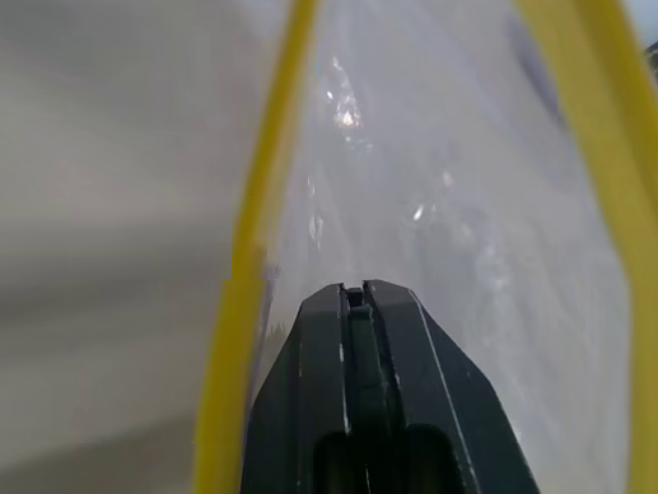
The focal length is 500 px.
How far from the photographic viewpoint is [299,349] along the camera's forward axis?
72 mm

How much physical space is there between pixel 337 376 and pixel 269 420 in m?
0.010

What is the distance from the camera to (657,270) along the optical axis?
0.162 meters

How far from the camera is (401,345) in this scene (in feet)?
0.224

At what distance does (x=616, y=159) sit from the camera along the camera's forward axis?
0.552ft

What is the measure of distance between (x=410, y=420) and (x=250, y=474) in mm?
20

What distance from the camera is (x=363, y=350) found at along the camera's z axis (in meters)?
0.069

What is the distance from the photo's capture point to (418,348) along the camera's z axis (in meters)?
0.069

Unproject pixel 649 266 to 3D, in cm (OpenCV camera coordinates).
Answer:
(10.2, 0.6, 16.3)

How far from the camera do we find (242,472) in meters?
0.060

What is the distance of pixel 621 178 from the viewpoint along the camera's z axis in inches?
6.60

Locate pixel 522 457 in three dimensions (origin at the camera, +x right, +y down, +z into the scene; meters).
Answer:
(0.023, 0.025, 0.060)

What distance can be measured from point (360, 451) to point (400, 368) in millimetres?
12

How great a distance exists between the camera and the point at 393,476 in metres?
0.062

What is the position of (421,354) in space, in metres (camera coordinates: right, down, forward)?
(0.012, 0.014, 0.067)
